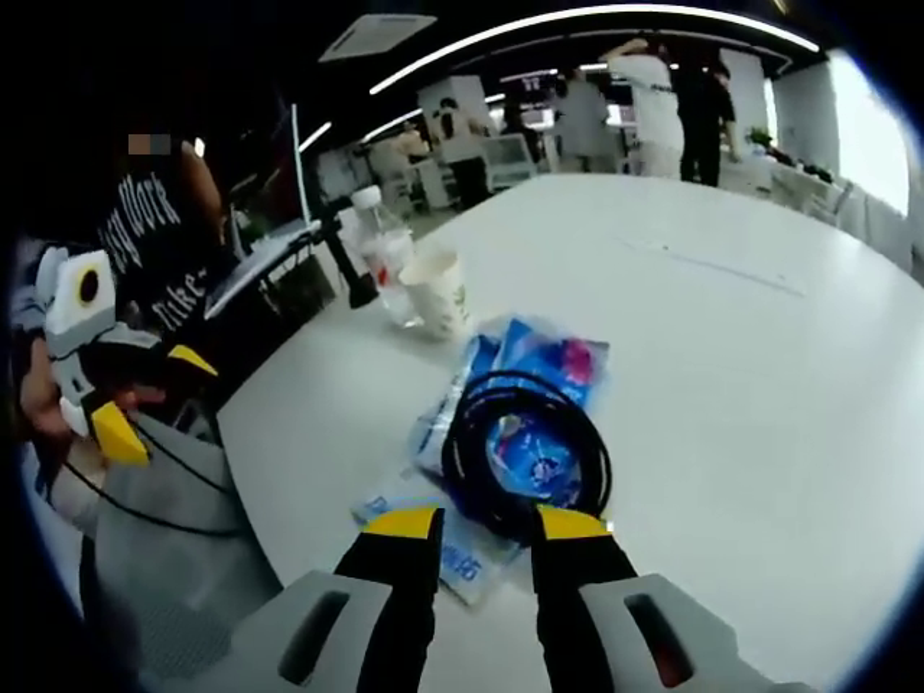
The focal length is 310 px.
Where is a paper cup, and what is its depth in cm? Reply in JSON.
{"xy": [430, 288], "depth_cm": 28.9}
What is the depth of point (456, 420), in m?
0.186
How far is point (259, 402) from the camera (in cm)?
36.4
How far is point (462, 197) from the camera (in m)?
2.977
